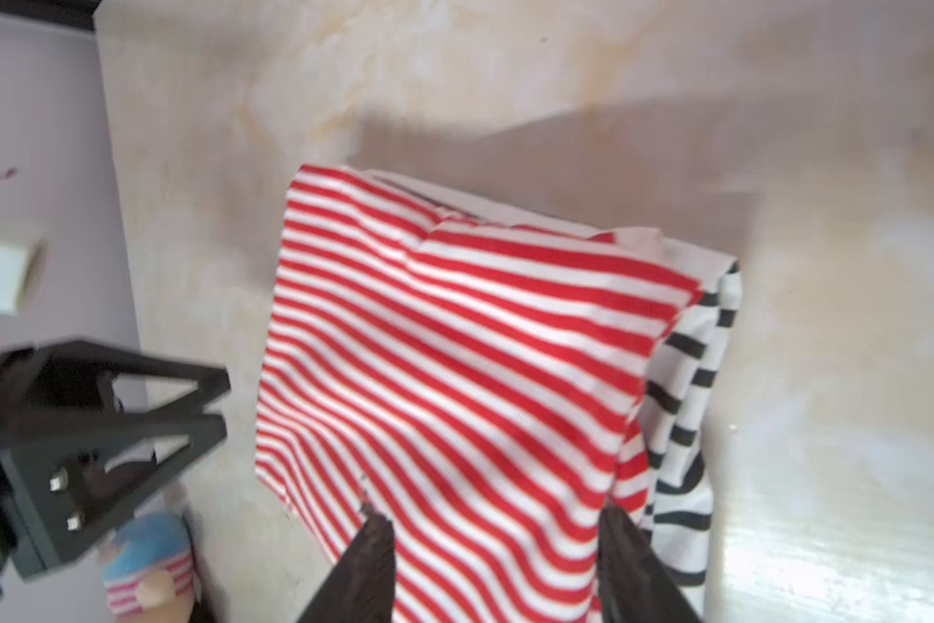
L/R offset from the jaws to the striped cloth at [463, 342]: Left: 1.0 cm.
the striped cloth at [463, 342] forward separation from the fingertips along the tool axis: 8.8 cm.
